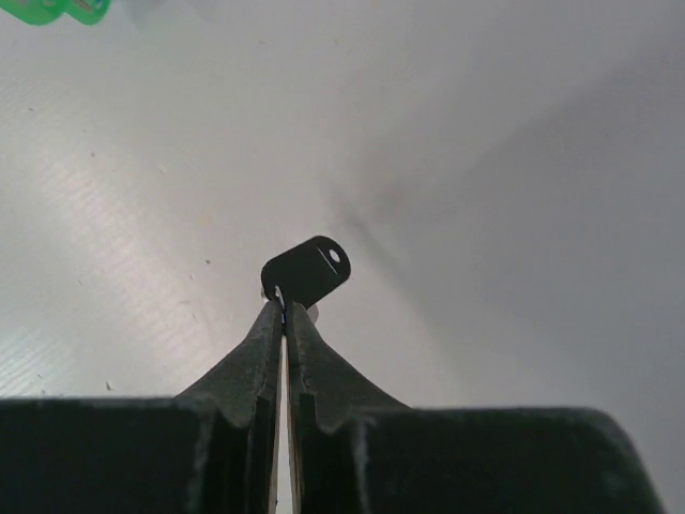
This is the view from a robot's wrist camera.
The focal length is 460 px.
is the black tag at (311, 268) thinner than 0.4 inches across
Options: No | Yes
No
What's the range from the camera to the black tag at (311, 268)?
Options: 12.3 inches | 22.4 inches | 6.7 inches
6.7 inches
